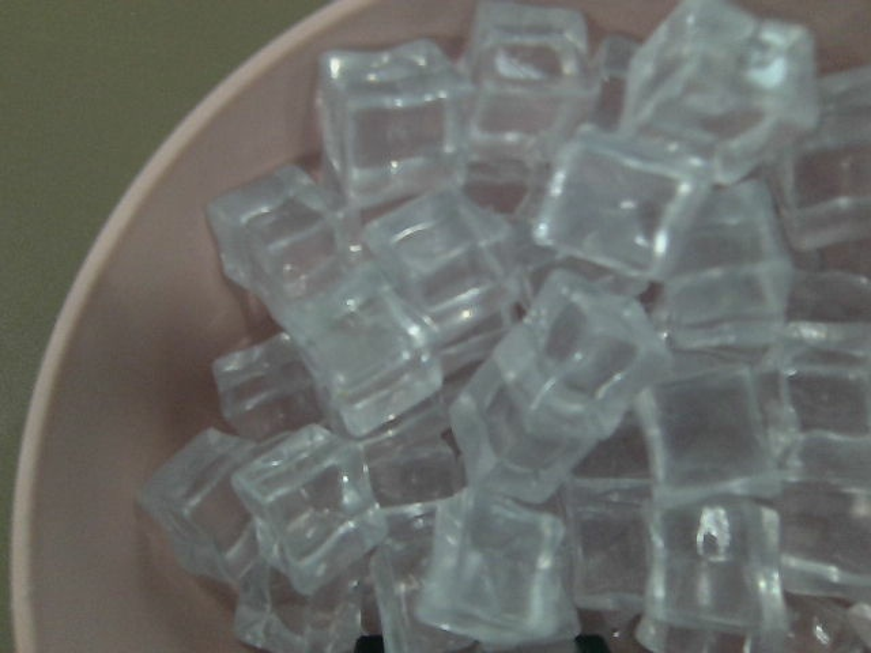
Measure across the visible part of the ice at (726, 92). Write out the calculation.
Actual size ≈ 3.4 cm
Endpoints: (632, 61), (815, 122)
Size in pixels = sqrt((815 - 632)^2 + (122 - 61)^2) = 193 px
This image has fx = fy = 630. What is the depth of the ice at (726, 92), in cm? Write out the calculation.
Depth = focal length * actual size / size in pixels = 630 * 3.4 / 193 = 11.1 cm
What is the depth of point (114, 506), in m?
0.129
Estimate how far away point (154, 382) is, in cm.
13.5
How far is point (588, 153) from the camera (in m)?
0.116
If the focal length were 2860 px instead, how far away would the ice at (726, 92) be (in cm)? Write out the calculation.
Depth = focal length * actual size / size in pixels = 2860 * 3.4 / 193 = 50.4 cm
